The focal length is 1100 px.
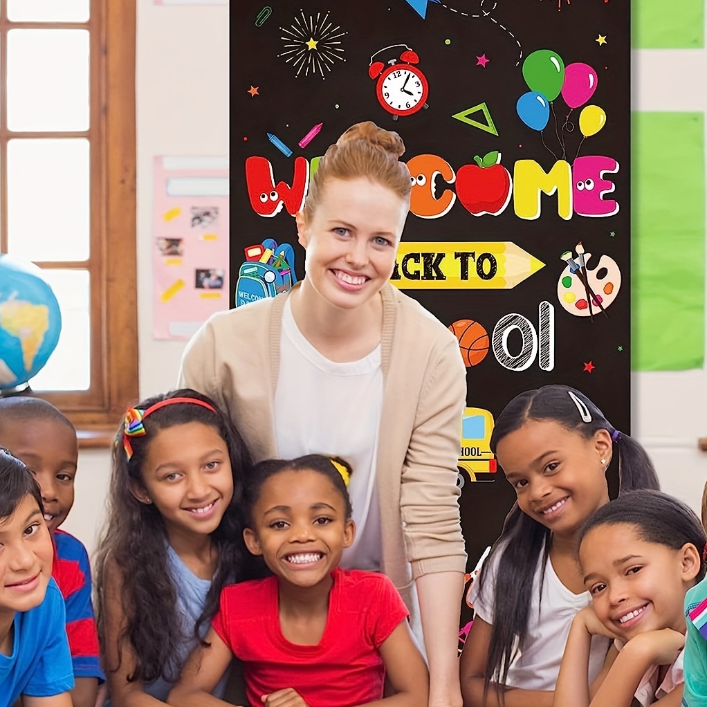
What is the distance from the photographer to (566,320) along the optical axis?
3.57m

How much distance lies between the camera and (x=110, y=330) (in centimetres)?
354

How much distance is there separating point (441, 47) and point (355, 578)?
7.35ft

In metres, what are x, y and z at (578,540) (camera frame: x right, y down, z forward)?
(0.36, 0.30, 1.78)

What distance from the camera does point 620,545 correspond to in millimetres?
1560

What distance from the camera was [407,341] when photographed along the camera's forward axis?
1948 mm

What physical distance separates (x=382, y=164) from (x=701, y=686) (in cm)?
94

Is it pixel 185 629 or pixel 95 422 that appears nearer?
pixel 185 629

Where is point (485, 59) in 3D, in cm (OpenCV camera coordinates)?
(43, -95, 357)

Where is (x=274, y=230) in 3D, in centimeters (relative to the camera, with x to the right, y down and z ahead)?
(-26, -40, 354)

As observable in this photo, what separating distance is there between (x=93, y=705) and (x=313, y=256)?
32.0 inches

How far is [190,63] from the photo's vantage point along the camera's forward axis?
138 inches

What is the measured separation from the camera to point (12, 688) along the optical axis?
147 cm

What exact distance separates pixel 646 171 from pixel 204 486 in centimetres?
232

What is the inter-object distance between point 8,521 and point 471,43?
2.60 metres

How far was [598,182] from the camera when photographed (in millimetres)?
3573

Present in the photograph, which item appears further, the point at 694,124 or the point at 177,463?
the point at 694,124

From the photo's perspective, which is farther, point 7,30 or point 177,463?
point 7,30

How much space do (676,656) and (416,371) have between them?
0.66 m

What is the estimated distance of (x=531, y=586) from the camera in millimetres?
1818

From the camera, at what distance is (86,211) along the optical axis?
3679 millimetres
